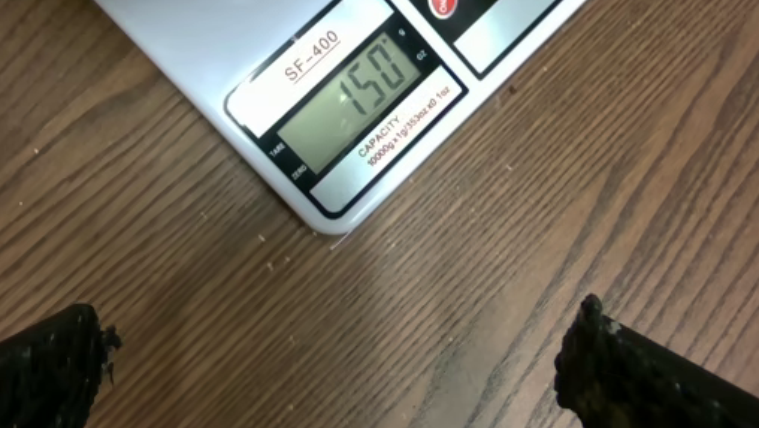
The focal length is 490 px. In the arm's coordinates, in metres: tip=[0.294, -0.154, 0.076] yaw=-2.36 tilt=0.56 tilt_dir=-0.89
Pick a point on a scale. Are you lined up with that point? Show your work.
Scale: at (236, 41)
Spot straight below the gripper: (326, 275)
Error right in the image: about -0.031 m
Error up in the image: about 0.079 m
Image right, in the arm's axes = (cos(yaw), sin(yaw)) = (cos(-2.36), sin(-2.36)) = (-0.710, -0.704)
Image up, in the arm's axes = (-sin(yaw), cos(yaw)) = (0.704, -0.710)
Move = error right * image right + error up * image up = -0.031 * (-0.710, -0.704) + 0.079 * (0.704, -0.710) = (0.078, -0.034) m
New position = tip + move = (0.294, -0.154) + (0.078, -0.034) = (0.372, -0.188) m
Distance to move = sqrt(0.078^2 + (-0.034)^2) = 0.085 m
Lined up (within 0.02 m)? 0.085 >= 0.02, so no
